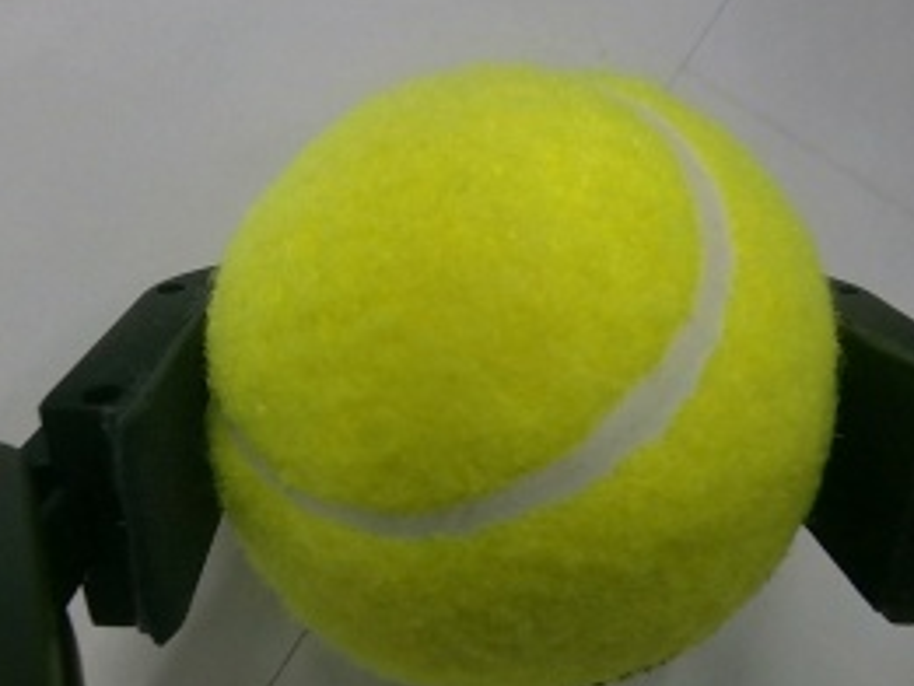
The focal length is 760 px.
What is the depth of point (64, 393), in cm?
7.5
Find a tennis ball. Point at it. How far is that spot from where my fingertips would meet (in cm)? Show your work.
Where the fingertips would meet: at (481, 352), depth: about 10.8 cm
Tennis ball: at (523, 327), depth: about 6.3 cm
Forward = object depth - fingertip depth = 6.3 - 10.8 = -4.5 cm
Right of the fingertips: about 0.2 cm
Down from the fingertips: about 0.0 cm
Distance = sqrt(forward^2 + right^2 + down^2) = sqrt((-4.5)^2 + 0.2^2 + 0.0^2) = 4.5 cm
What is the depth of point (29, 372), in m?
0.115
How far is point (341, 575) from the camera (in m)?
0.071
